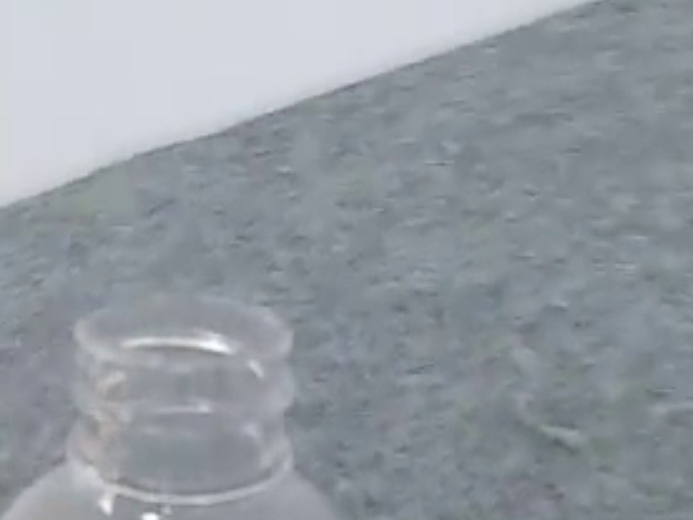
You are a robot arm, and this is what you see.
Point (578, 352): less than 80 centimetres from camera?
=> yes
what depth is point (310, 194) at
=> 43.1 centimetres
Camera distance of point (312, 448)?
=> 32.9 centimetres
how much farther is point (16, 6) compared to point (691, 418)
=> 9.8 centimetres
What is the distance between point (16, 6) and point (312, 448), measured point to point?
=> 20.9 centimetres
Looking at this photo, what's the depth of point (372, 302)?
=> 37.8 centimetres
Camera distance of point (305, 232)?
=> 41.2 centimetres
